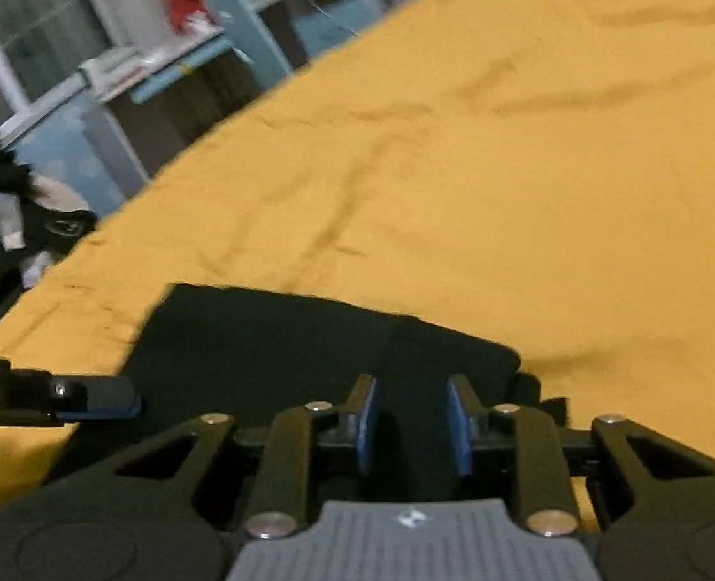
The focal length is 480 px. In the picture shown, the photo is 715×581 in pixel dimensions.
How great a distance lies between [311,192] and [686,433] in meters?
0.346

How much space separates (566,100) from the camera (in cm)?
36.7

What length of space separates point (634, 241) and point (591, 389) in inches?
3.61

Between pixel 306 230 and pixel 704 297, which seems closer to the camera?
pixel 704 297

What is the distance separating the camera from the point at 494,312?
0.222 m

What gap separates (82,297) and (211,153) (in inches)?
11.07

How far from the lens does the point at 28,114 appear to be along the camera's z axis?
195.4 cm

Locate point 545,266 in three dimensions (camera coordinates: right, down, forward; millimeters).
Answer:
(94, -12, 229)

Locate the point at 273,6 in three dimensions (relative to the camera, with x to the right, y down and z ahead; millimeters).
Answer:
(-390, -1189, 1763)

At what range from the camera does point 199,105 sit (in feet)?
7.883

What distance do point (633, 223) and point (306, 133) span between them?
1.367 ft

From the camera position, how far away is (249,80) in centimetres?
250.6

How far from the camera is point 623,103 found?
325mm

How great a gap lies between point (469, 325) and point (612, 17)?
0.602 meters

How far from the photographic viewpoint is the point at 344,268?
12.03 inches

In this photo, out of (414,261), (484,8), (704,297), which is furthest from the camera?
(484,8)

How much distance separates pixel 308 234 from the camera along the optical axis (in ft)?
1.169

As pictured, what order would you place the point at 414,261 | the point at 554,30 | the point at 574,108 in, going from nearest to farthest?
the point at 414,261 < the point at 574,108 < the point at 554,30

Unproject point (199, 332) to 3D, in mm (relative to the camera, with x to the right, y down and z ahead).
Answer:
(-98, 26, 284)

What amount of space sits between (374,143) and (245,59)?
3.056 ft

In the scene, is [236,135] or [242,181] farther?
[236,135]

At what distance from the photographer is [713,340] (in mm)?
151

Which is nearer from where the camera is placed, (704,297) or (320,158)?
(704,297)
